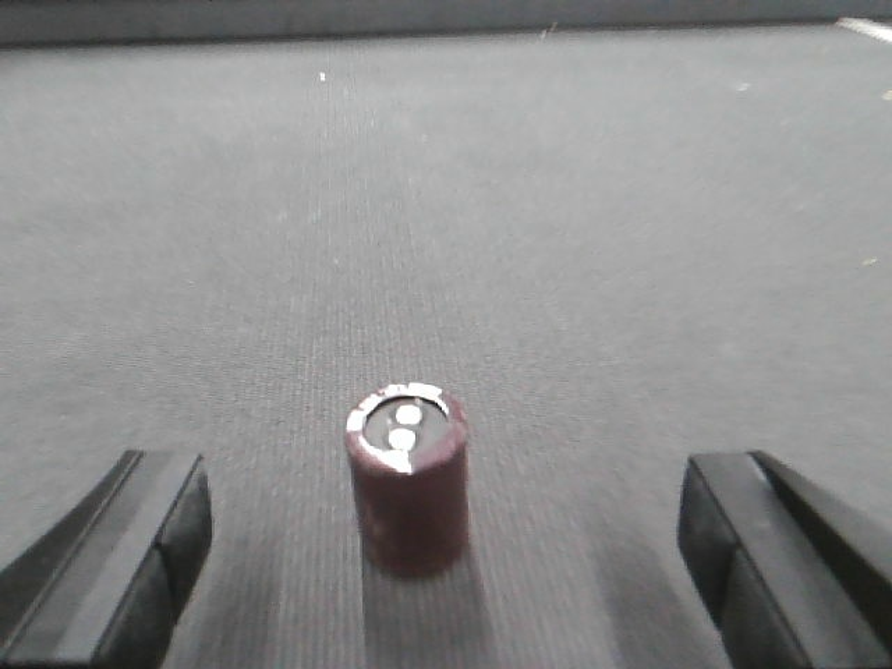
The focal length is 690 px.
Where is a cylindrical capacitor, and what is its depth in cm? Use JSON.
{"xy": [407, 431], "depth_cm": 13.1}
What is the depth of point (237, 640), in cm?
13.6
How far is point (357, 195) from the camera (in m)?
0.323
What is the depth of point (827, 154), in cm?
39.3
